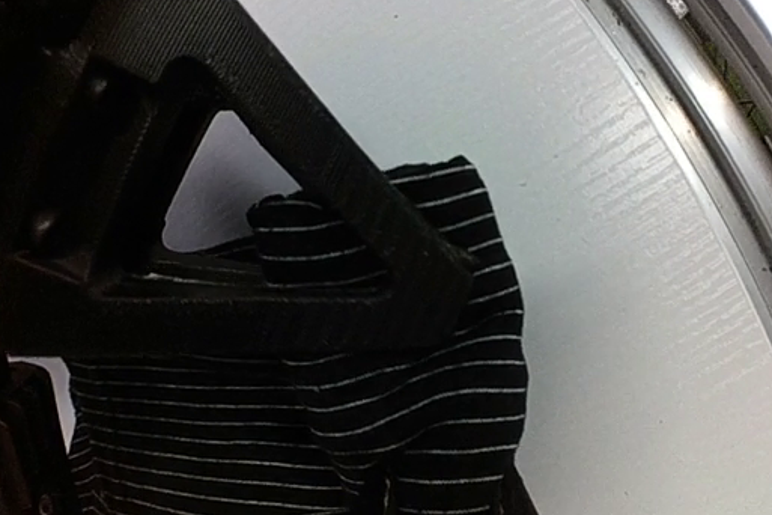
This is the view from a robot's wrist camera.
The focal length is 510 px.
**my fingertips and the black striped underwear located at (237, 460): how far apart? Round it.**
about 5 centimetres

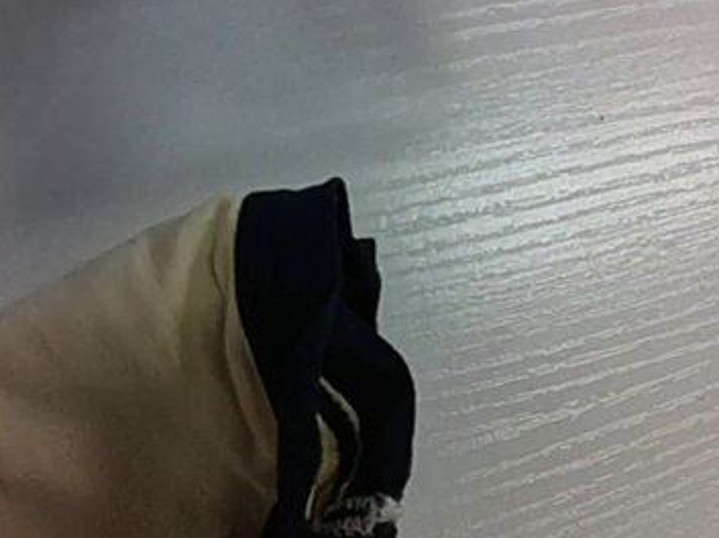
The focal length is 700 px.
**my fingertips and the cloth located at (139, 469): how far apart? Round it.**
about 3 centimetres

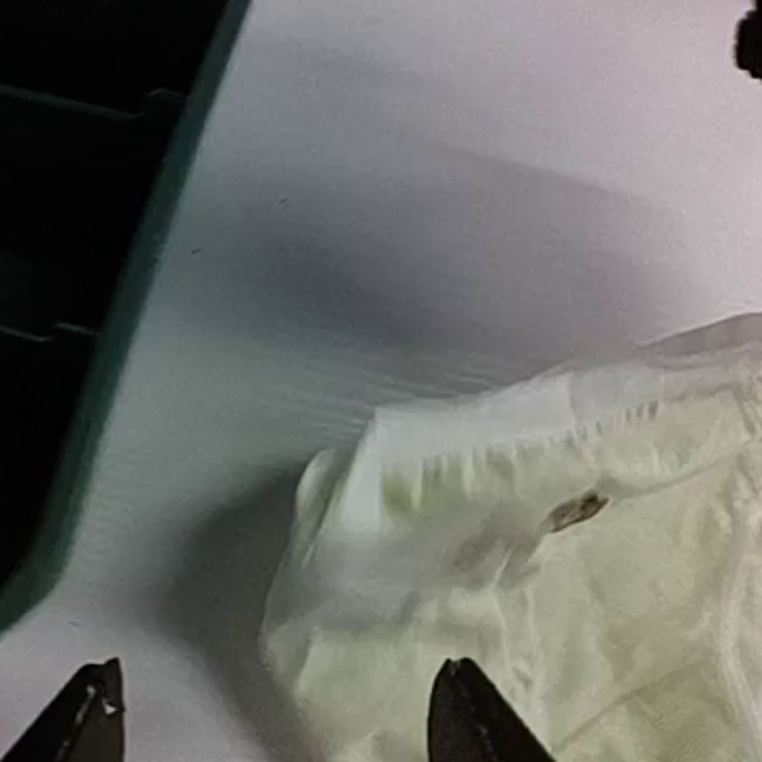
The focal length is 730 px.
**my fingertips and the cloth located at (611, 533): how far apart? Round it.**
about 16 centimetres

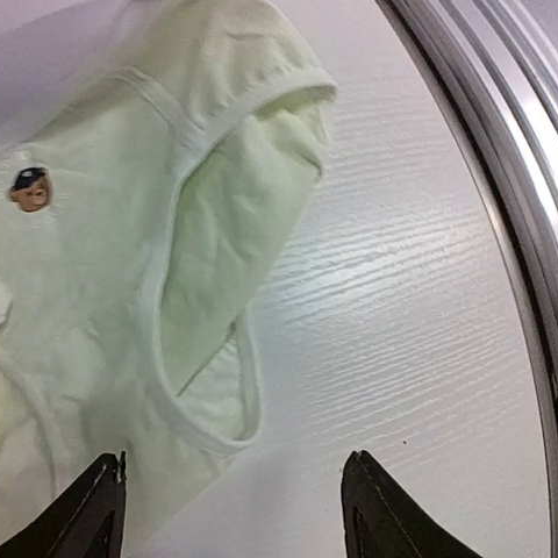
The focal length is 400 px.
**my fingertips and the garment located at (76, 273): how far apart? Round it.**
about 11 centimetres

